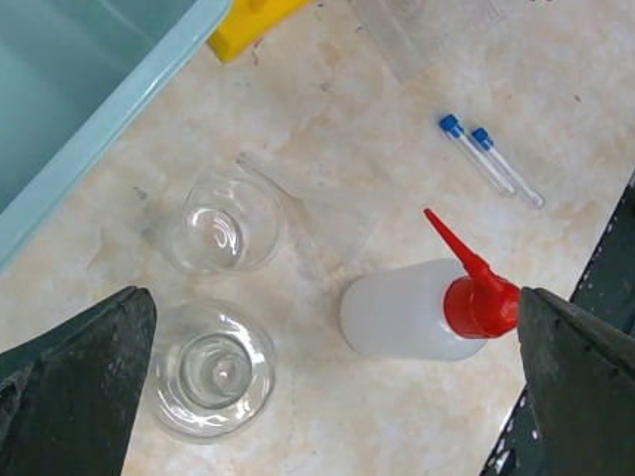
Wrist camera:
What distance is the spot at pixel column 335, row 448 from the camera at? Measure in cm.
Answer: 42.5 cm
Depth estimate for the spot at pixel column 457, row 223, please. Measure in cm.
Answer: 48.9 cm
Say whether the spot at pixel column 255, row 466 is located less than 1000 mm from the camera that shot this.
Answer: Yes
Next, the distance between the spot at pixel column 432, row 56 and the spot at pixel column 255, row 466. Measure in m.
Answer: 0.332 m
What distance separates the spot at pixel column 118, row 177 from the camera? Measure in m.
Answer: 0.399 m
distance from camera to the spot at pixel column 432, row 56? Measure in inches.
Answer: 19.8 in
